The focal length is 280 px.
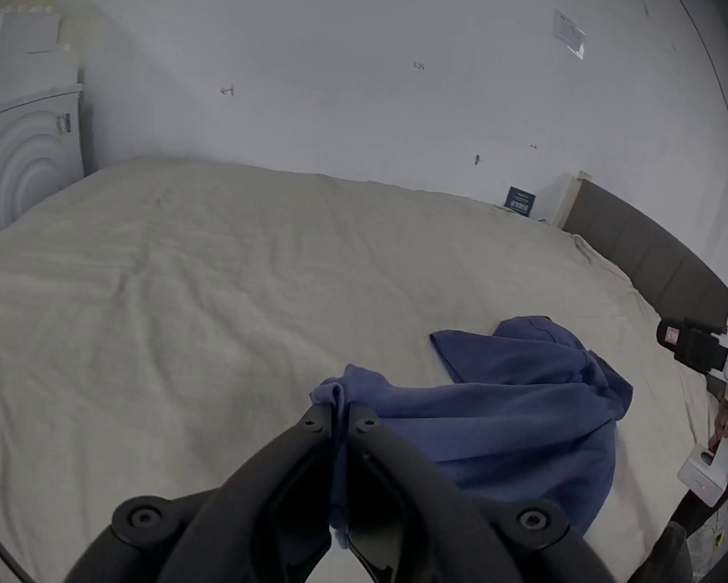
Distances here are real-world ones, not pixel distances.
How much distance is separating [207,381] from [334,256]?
282mm

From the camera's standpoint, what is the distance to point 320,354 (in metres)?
0.29

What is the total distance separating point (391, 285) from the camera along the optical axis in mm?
418

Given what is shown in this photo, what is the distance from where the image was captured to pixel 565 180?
110.2 centimetres

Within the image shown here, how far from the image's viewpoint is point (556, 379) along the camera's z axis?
0.26 metres

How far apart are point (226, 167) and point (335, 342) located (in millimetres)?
763

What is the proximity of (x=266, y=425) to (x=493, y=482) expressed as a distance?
20.0cm

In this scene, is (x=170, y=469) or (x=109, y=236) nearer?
(x=170, y=469)

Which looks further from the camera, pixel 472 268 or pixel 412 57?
pixel 412 57

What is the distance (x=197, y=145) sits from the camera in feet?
2.61

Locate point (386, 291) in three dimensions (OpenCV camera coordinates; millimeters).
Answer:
(32, -1, 403)

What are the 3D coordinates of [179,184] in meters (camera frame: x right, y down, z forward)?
(-0.468, -0.274, 0.566)

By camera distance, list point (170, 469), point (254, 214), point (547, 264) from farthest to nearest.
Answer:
point (547, 264) → point (254, 214) → point (170, 469)

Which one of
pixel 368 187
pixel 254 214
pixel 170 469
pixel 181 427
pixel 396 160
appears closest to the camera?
pixel 170 469

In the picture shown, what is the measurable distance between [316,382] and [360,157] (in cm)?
89.2

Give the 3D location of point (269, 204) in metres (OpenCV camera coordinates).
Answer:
(-0.207, -0.193, 0.566)

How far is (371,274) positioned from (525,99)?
110.9cm

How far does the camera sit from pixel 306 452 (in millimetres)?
75

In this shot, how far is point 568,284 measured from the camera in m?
0.61

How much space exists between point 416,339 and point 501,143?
3.489ft

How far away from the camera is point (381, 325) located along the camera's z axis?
346mm

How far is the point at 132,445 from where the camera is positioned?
0.15 metres

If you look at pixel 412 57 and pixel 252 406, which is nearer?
pixel 252 406
